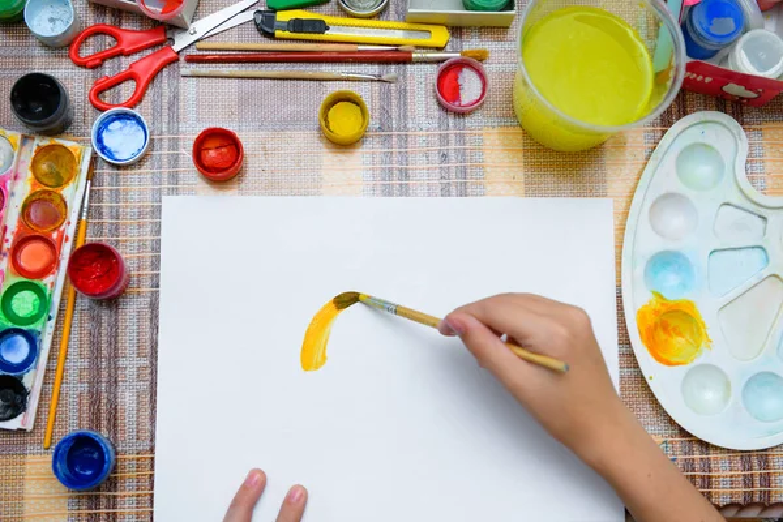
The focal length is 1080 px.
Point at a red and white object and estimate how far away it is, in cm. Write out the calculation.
Location: (461, 85)
Opposite edges: (458, 111), (463, 58)
Span in pixels = sqrt((463 - 458)**2 + (111 - 58)**2) = 53 px
Actual span ~ 3.5 cm
Depth = focal length * actual span / span in pixels = 1080 * 3.5 / 53 = 71.3 cm
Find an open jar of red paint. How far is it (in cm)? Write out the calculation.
Location: (98, 272)
Opposite edges: (71, 255), (125, 287)
Span in pixels = sqrt((125 - 71)**2 + (287 - 255)**2) = 63 px
Actual span ~ 4.0 cm
Depth = focal length * actual span / span in pixels = 1080 * 4.0 / 63 = 68.6 cm
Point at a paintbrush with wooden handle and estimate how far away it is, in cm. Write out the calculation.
Location: (436, 321)
Opposite edges: (334, 298), (567, 368)
Span in pixels = sqrt((567 - 334)**2 + (368 - 298)**2) = 243 px
Actual span ~ 14.6 cm
Depth = focal length * actual span / span in pixels = 1080 * 14.6 / 243 = 64.9 cm
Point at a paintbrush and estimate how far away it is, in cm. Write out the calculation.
Location: (334, 58)
Opposite edges: (185, 58), (488, 55)
Span in pixels = sqrt((488 - 185)**2 + (58 - 55)**2) = 303 px
Actual span ~ 19.5 cm
Depth = focal length * actual span / span in pixels = 1080 * 19.5 / 303 = 69.5 cm
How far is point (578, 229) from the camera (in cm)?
68.6
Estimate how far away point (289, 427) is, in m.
0.667
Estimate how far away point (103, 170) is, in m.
0.692
